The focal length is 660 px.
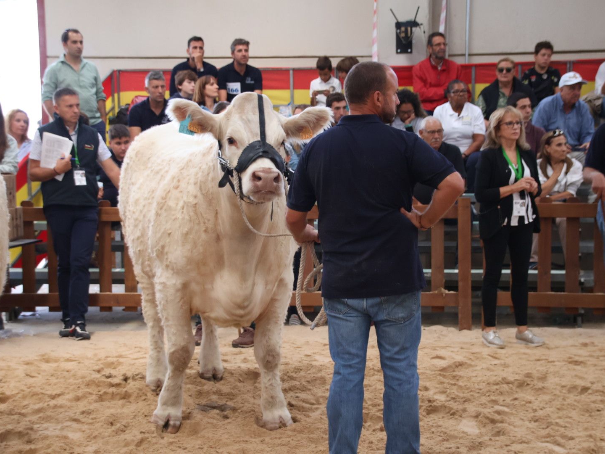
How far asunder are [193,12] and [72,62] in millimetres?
4858

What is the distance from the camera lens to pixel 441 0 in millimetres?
12544

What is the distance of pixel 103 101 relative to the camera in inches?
367

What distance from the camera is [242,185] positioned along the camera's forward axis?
360 cm

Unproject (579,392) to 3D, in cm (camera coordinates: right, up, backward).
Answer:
(196, -117, -463)

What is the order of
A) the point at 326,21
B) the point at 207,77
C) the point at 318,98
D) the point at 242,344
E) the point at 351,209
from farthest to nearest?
the point at 326,21
the point at 318,98
the point at 207,77
the point at 242,344
the point at 351,209

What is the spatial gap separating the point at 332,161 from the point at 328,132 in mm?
152

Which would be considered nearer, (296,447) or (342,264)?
(342,264)

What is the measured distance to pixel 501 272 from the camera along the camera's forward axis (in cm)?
602

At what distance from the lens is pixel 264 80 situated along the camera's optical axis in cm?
1207

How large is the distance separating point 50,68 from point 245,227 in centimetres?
620

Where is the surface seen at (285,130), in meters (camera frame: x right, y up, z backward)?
(-0.10, 0.59, -4.01)

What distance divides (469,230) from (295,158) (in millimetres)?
2146

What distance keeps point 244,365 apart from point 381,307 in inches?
109

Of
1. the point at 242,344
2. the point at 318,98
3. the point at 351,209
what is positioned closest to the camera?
the point at 351,209

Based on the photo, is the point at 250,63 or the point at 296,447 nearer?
the point at 296,447

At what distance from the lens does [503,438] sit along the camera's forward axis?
383 cm

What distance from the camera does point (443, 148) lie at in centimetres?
722

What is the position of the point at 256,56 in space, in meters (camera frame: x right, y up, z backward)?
(-0.93, 3.40, -13.18)

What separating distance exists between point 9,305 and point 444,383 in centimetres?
489

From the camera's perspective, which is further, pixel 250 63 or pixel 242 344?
pixel 250 63

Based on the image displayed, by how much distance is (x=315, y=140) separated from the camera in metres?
3.07

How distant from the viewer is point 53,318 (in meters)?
7.66
